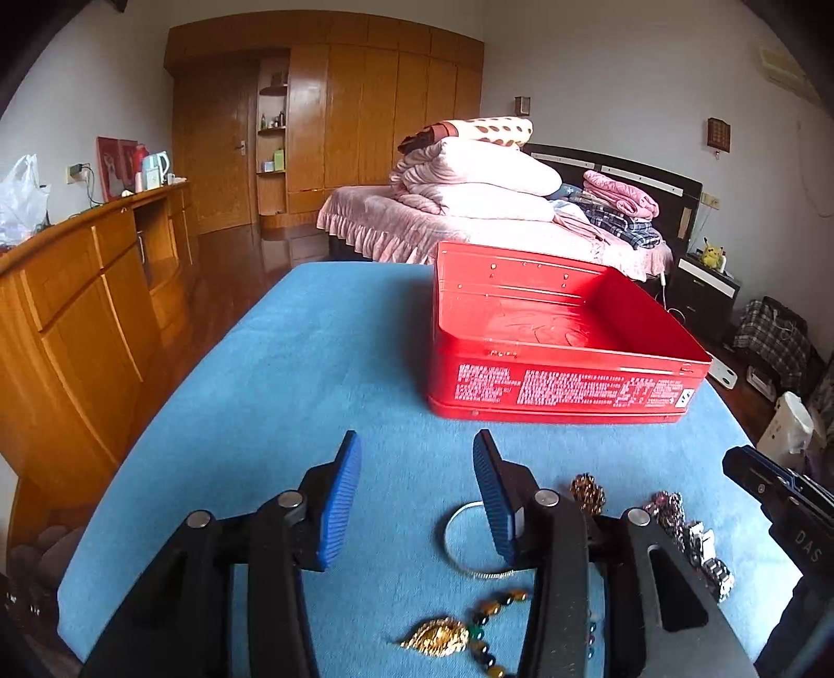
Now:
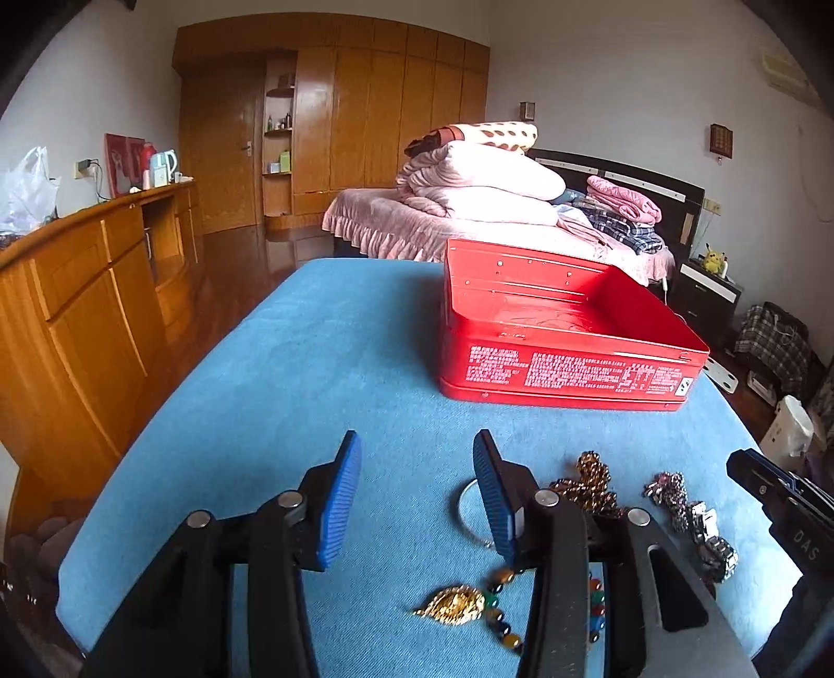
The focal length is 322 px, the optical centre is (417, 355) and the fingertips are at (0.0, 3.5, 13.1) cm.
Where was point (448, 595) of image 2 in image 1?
[432, 627]
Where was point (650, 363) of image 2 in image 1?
[650, 376]
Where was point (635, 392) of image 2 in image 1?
[634, 406]
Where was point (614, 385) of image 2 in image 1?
[611, 400]
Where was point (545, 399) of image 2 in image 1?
[538, 416]
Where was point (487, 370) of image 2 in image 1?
[477, 388]
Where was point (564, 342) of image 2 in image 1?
[559, 359]
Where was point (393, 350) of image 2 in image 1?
[382, 363]
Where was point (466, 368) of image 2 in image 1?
[454, 387]
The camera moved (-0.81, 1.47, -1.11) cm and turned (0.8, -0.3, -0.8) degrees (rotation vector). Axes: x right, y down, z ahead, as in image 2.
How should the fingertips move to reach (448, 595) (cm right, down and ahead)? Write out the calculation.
In image 1: (432, 627)
Lens distortion: too large to triangulate
Estimated depth ≈ 11.5 cm
Right of the camera ≈ 1.4 cm
Down from the camera ≈ 10.8 cm
Offset = (right, down, depth) − fingertips = (1.4, 10.8, 11.5) − (0.0, 3.5, 13.1) = (1.4, 7.3, -1.6) cm
Would closing now pinch that exact spot? no
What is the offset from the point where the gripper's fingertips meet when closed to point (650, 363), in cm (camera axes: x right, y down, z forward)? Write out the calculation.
In image 1: (650, 376)
Lens distortion: too large to triangulate
Estimated depth ≈ 20.3 cm
Right of the camera ≈ 18.3 cm
Down from the camera ≈ 0.6 cm
Offset = (right, down, depth) − fingertips = (18.3, 0.6, 20.3) − (0.0, 3.5, 13.1) = (18.3, -2.9, 7.2) cm
Would closing now pinch that exact spot? no
